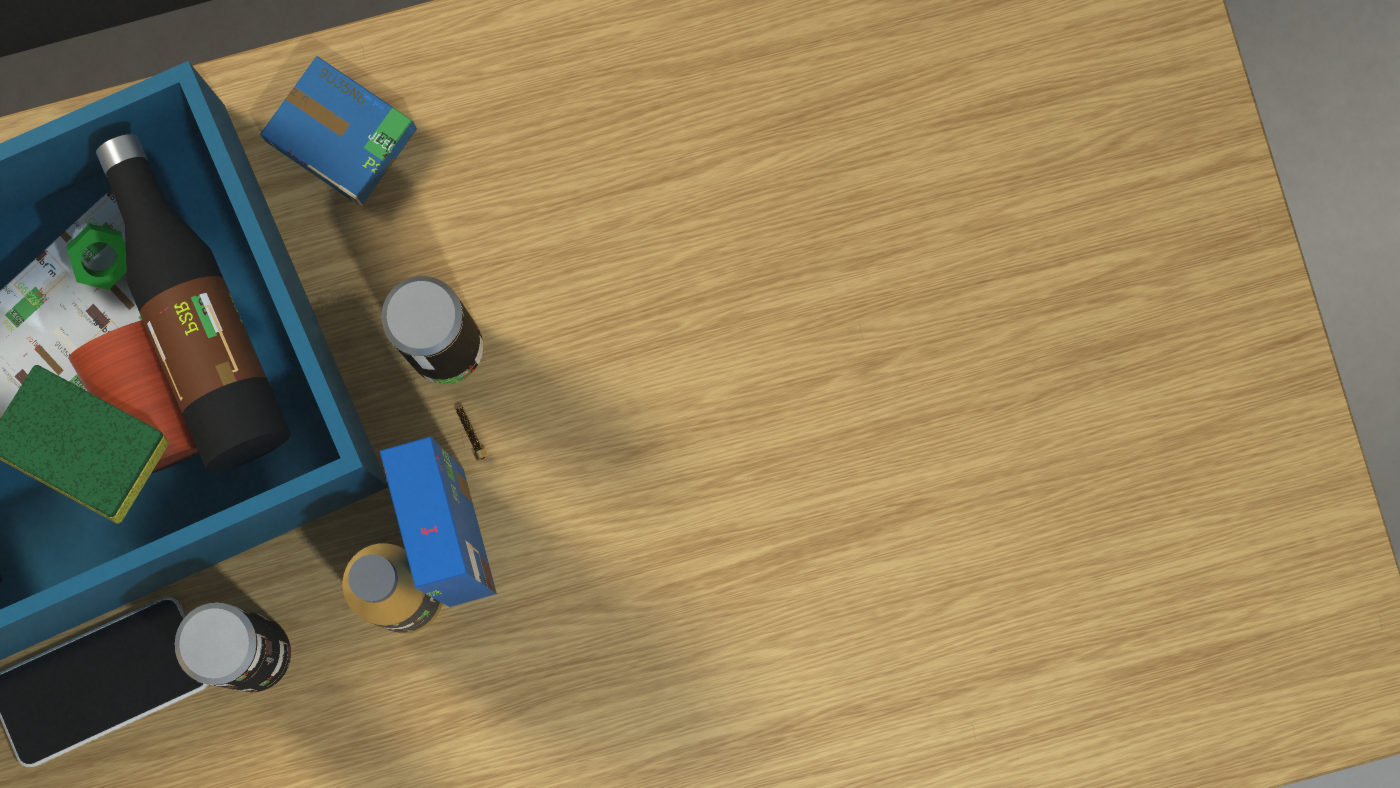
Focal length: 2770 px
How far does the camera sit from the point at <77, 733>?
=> I'd say 6.3 ft.
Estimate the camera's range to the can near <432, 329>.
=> The depth is 5.9 ft.
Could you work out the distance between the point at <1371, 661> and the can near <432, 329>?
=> 2.2 ft
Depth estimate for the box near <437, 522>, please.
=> It's about 5.7 ft away.
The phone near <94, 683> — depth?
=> 6.3 ft or so.
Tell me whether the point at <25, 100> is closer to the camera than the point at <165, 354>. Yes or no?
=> No.
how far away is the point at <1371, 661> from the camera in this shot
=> Estimated at 6.2 ft.
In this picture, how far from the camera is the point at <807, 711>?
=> I'd estimate 6.2 ft.
